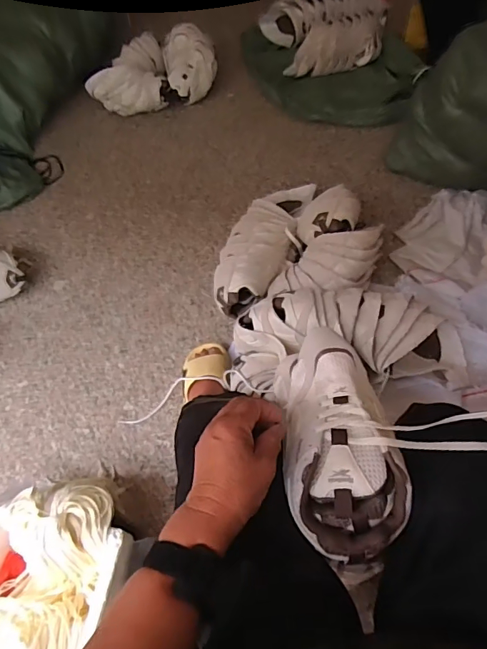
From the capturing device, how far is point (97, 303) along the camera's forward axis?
1.113 m

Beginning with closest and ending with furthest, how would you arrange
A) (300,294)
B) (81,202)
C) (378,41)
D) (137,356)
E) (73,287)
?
1. (300,294)
2. (137,356)
3. (73,287)
4. (81,202)
5. (378,41)

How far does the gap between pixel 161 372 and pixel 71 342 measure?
0.787 feet

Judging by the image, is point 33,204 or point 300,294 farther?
point 33,204

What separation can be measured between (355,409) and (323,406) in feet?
0.106

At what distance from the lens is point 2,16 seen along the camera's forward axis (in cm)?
135.9

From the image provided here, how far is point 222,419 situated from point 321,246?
66.9 centimetres

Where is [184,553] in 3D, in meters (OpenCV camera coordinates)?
(-0.043, 0.167, 0.326)

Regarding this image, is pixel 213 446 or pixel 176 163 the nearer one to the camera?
pixel 213 446

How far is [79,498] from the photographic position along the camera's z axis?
0.681 m

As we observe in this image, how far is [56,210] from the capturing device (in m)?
1.301

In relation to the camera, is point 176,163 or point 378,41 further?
point 378,41

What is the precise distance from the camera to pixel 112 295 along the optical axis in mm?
1122

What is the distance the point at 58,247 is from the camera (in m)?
1.232

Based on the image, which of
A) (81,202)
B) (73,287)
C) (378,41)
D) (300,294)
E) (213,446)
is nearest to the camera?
(213,446)

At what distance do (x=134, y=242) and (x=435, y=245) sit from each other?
31.32 inches

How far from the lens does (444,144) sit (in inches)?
44.12

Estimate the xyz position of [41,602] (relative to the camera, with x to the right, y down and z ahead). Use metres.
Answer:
(-0.301, 0.415, 0.662)

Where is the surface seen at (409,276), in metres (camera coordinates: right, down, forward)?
(0.389, -0.113, 1.044)

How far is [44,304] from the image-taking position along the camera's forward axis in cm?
112.2

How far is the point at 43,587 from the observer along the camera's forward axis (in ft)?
2.275

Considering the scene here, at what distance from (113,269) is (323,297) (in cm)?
60.3

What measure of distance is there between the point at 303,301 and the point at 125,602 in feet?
2.008
